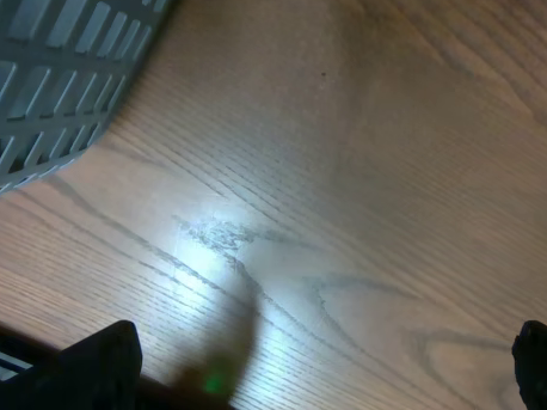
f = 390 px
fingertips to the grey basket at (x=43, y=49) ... 16 cm.
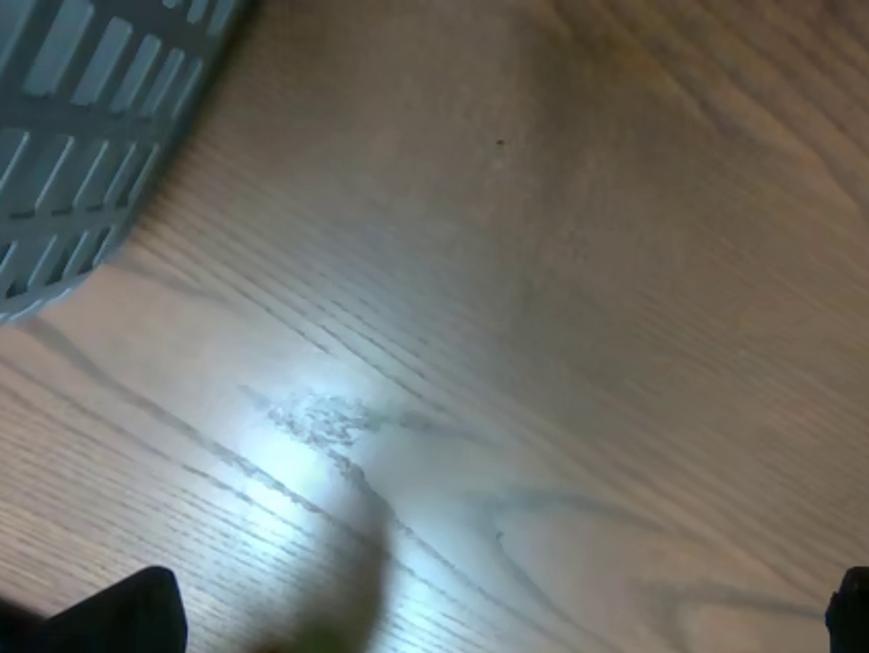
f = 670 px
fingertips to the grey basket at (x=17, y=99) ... 16 cm.
